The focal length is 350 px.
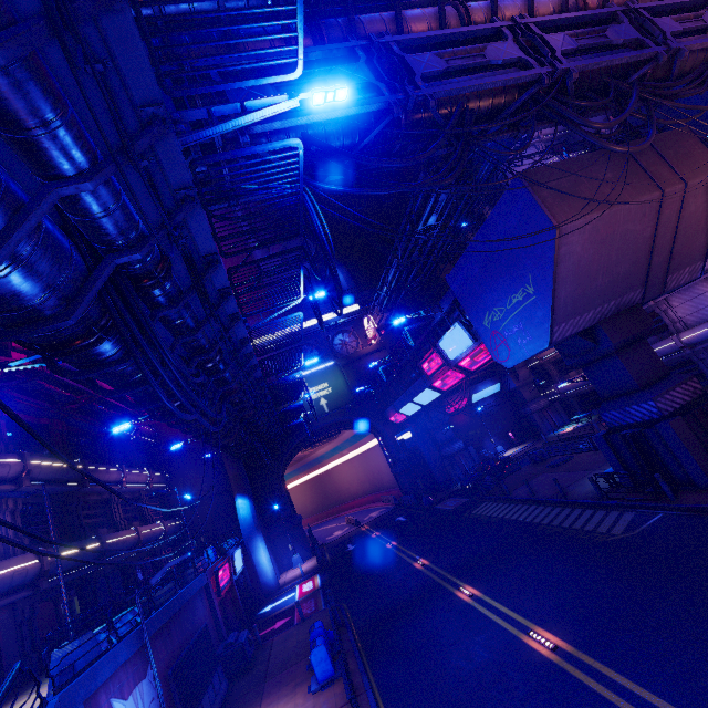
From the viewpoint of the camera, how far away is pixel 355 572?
81.1 feet

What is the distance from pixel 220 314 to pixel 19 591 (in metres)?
15.5

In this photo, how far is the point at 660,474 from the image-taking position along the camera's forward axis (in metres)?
15.0

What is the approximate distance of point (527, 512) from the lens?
20562mm

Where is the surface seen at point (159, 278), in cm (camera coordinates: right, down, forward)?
(-384, -150, 700)

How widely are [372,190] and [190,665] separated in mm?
18384

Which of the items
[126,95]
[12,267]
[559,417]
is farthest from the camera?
[559,417]

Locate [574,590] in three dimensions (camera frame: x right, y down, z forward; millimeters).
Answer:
(7267, 7777, 11656)

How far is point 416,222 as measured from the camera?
3016 centimetres

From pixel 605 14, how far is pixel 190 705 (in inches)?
1112

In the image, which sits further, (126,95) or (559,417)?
(559,417)

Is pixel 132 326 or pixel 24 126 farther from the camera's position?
pixel 132 326

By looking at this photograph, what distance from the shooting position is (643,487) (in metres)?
16.0

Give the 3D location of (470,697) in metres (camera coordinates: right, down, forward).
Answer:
(3.08, 9.05, 9.33)

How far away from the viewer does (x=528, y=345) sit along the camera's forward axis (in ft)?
53.1

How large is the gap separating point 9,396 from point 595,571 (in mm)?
26524

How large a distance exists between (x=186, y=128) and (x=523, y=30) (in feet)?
35.4

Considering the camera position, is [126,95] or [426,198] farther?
[426,198]

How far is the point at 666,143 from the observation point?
15586 millimetres

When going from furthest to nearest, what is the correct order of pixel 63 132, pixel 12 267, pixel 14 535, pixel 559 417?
pixel 559 417 > pixel 14 535 > pixel 12 267 > pixel 63 132

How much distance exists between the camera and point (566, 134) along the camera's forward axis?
41.9 metres

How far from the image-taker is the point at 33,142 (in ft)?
13.5

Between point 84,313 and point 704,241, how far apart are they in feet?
79.4
